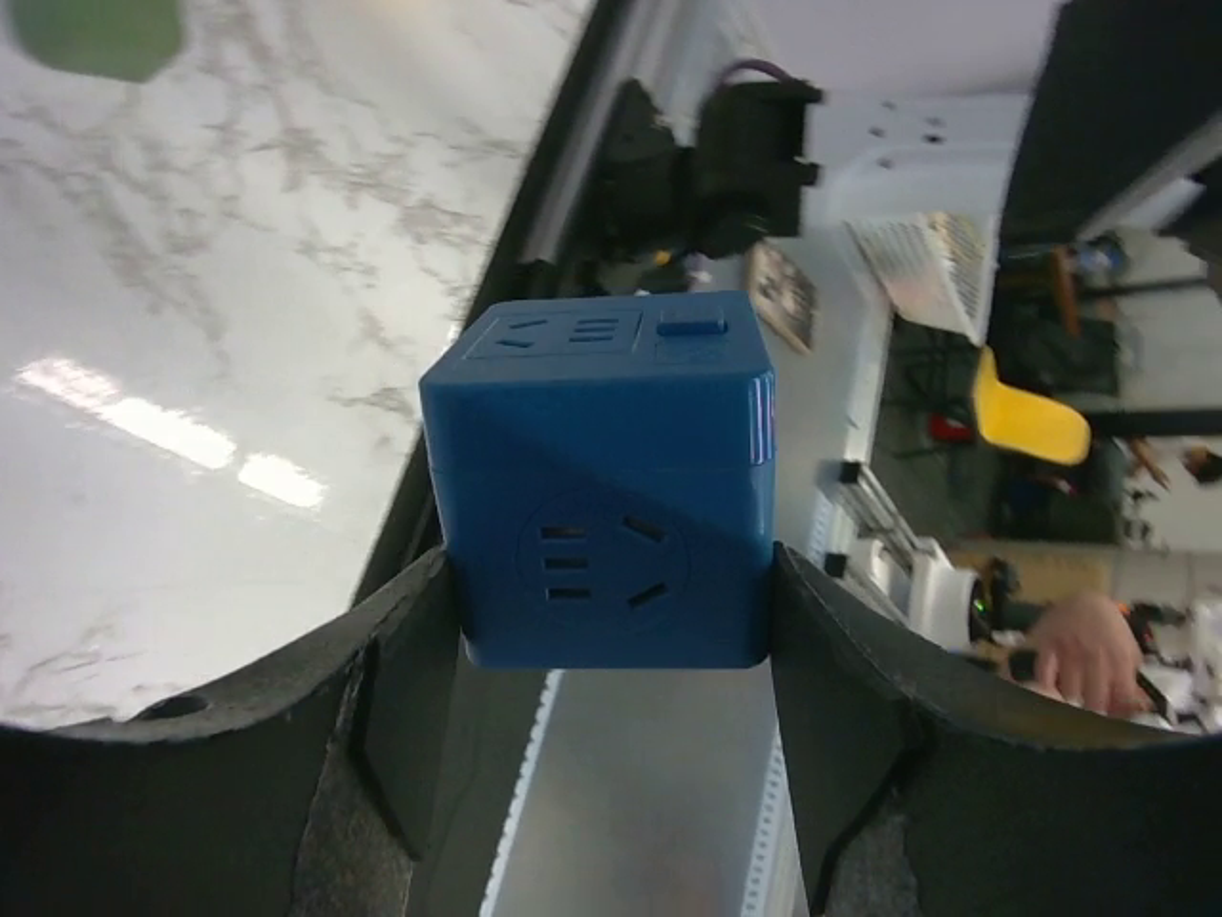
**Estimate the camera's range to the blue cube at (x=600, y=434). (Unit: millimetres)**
The z-distance from the camera to the blue cube at (x=600, y=434) is 122 mm.

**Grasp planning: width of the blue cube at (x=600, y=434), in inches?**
The real-world width of the blue cube at (x=600, y=434) is close to 2.3 in.

